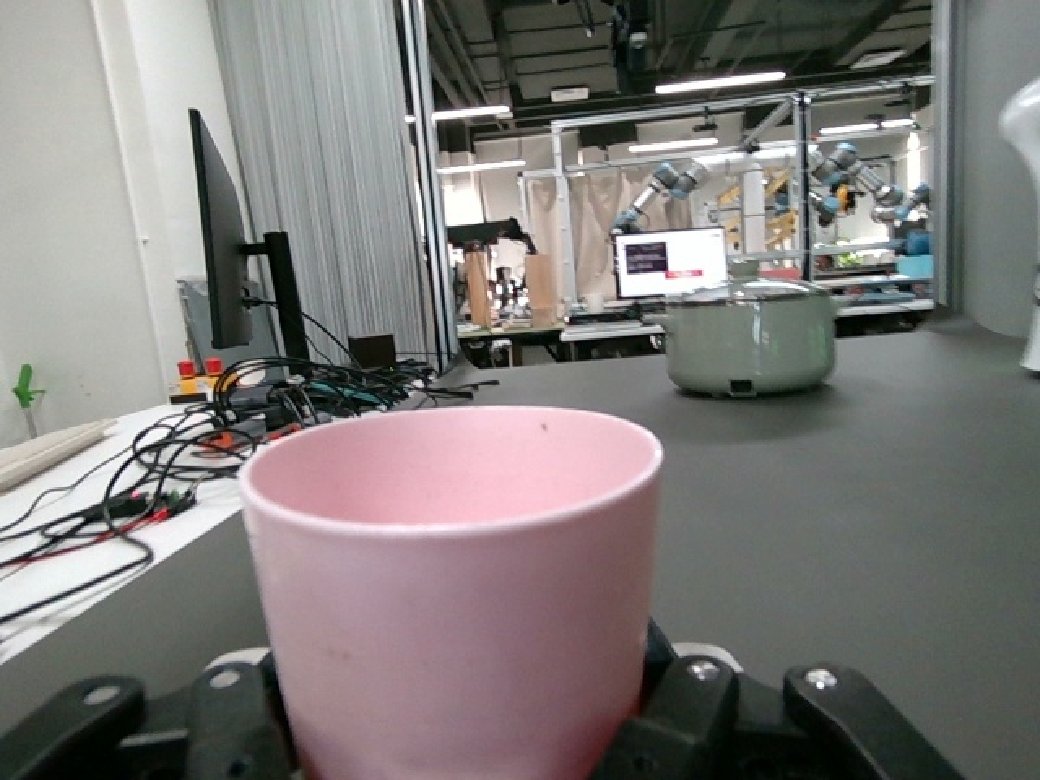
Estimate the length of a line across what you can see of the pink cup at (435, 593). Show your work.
Real span ≈ 6.2 cm
Opposite edges: (260, 593), (650, 593)
Span in the image = 650 - 260 = 390 px
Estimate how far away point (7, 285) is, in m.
2.25
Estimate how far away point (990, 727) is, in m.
0.24
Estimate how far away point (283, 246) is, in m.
1.11
